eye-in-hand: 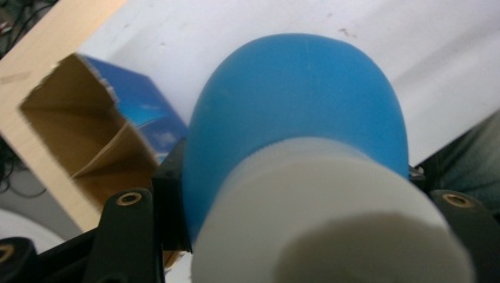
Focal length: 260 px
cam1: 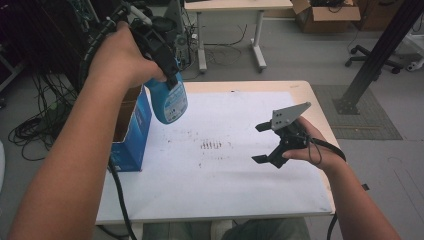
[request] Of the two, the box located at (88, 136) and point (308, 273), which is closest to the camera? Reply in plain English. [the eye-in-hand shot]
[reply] Point (308, 273) is nearer.
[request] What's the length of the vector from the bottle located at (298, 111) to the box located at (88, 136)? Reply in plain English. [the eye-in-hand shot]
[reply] It comes to 372 mm.
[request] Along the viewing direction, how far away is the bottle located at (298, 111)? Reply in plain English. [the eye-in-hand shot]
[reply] Approximately 78 mm.
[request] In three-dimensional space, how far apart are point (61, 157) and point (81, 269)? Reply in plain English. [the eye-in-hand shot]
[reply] Roughly 276 mm.
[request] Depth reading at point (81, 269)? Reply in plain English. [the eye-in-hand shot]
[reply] 74 mm.
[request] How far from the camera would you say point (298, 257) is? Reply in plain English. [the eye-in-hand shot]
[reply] Roughly 51 mm from the viewpoint.
